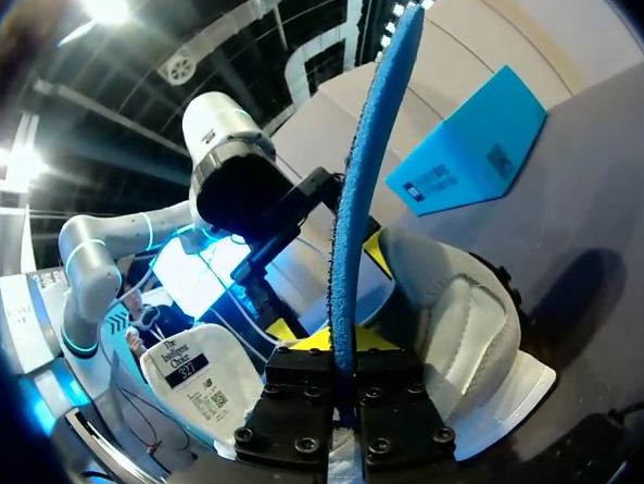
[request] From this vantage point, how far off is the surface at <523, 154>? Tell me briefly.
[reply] Looks like 25 cm.
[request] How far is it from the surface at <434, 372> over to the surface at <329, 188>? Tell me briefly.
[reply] Around 15 cm, point to point.
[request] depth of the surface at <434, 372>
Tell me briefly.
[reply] The depth is 8 cm.
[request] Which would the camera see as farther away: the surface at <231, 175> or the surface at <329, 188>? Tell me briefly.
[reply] That would be the surface at <329, 188>.
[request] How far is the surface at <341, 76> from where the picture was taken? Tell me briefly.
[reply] About 167 cm from the camera.
